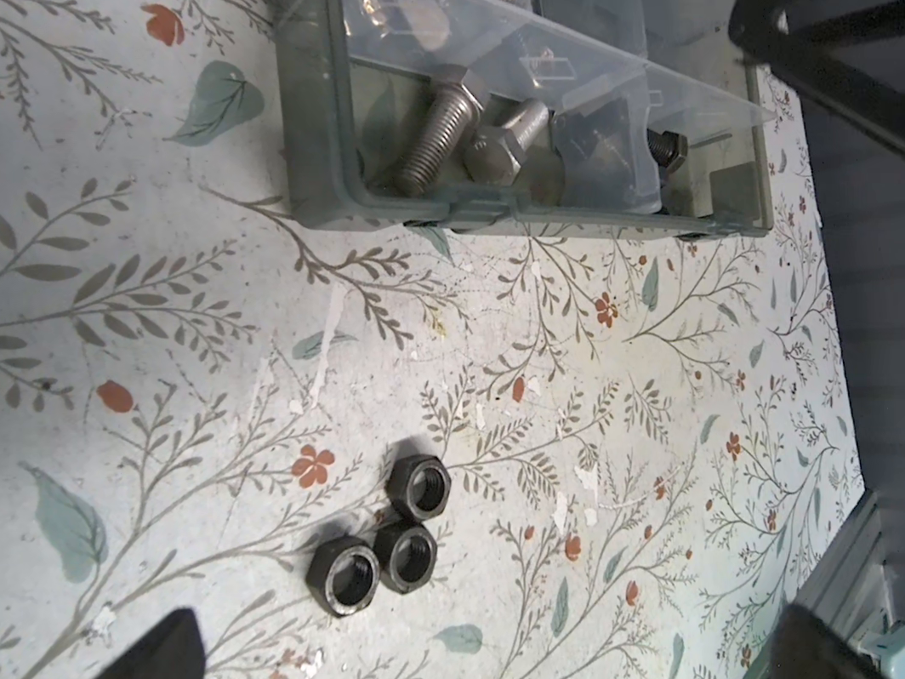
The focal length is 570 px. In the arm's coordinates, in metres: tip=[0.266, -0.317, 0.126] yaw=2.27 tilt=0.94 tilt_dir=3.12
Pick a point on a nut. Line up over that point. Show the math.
Nut: pixel (403, 544)
Going straight down, the gripper lands at: (234, 545)
Offset right in the image ≈ 0.057 m
Offset up in the image ≈ -0.006 m
Image right, in the arm's axes = (cos(yaw), sin(yaw)) = (cos(2.27), sin(2.27)) = (-0.644, 0.765)
Image up, in the arm's axes = (-sin(yaw), cos(yaw)) = (-0.765, -0.644)
Move = offset right × image right + offset up × image up = 0.057 × (-0.644, 0.765) + (-0.006) × (-0.765, -0.644) = (-0.032, 0.047) m
Target = tip + move = (0.266, -0.317) + (-0.032, 0.047) = (0.234, -0.270) m
Distance to move = √((-0.032)² + 0.047²) = 0.057 m
Lined up before moving (within 0.02 m)? 0.057 ≥ 0.02, so no
